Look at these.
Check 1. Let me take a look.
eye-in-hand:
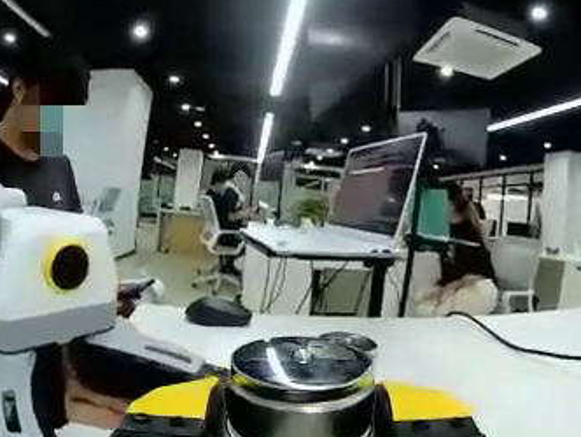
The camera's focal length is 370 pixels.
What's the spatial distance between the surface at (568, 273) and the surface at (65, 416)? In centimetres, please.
360
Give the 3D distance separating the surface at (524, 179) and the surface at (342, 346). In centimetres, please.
603
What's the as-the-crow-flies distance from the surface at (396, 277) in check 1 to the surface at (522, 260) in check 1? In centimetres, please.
90
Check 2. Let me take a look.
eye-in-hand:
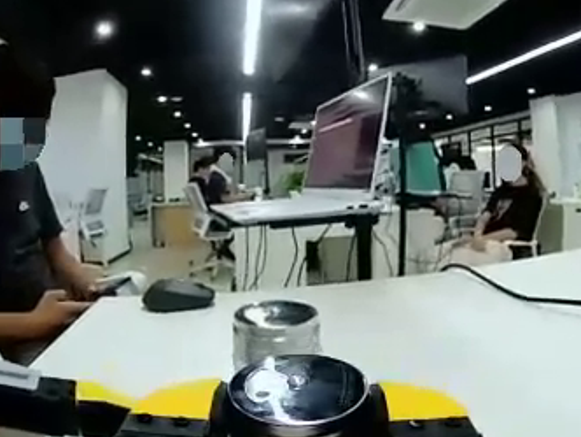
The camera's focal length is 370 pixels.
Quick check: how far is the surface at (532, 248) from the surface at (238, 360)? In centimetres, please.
230
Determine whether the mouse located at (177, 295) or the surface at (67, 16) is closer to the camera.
mouse located at (177, 295)
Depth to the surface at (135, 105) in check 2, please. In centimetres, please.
567
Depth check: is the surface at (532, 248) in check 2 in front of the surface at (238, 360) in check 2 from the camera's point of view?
nope
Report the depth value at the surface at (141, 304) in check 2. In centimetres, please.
48
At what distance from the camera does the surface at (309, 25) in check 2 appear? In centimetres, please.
73
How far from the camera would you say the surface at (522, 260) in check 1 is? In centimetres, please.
209
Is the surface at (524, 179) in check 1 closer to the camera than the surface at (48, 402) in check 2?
nope
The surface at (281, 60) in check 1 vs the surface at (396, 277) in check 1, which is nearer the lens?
surface at (396, 277) in check 1
